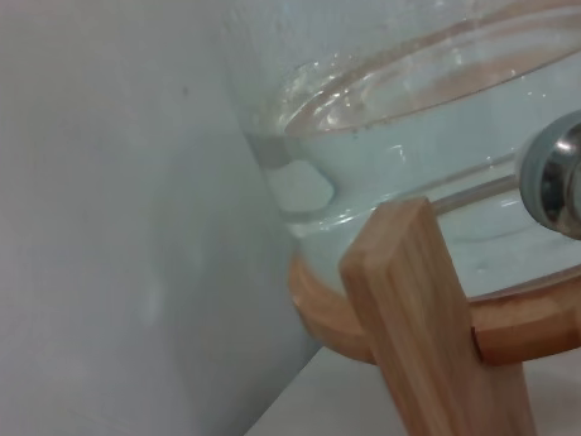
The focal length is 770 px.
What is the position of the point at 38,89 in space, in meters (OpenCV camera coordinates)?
(-0.102, -0.052, 0.314)

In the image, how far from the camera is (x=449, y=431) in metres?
0.195

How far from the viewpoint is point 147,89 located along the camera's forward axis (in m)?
0.355

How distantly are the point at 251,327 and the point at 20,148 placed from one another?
0.156 metres

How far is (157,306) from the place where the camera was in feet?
1.176

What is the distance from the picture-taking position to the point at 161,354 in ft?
1.181

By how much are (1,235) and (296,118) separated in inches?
5.31

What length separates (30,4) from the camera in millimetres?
312

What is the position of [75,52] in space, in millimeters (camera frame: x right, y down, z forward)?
(-91, -70, 327)

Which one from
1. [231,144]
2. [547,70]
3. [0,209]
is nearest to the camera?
[547,70]

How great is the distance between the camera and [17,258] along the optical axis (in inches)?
12.06

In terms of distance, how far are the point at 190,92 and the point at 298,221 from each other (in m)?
0.148

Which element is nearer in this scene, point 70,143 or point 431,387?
point 431,387

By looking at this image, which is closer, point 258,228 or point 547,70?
point 547,70

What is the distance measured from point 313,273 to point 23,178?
127 millimetres

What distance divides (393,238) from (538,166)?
4.2 cm

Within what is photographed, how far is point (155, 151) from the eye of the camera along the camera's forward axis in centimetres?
35.9

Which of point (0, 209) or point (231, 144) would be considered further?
point (231, 144)

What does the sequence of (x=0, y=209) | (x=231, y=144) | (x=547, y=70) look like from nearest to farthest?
(x=547, y=70)
(x=0, y=209)
(x=231, y=144)

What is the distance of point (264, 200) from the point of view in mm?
414

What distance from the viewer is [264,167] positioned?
24.8cm

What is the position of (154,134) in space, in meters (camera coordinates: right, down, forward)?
(-0.063, -0.039, 0.358)

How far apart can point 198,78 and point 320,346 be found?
0.169m
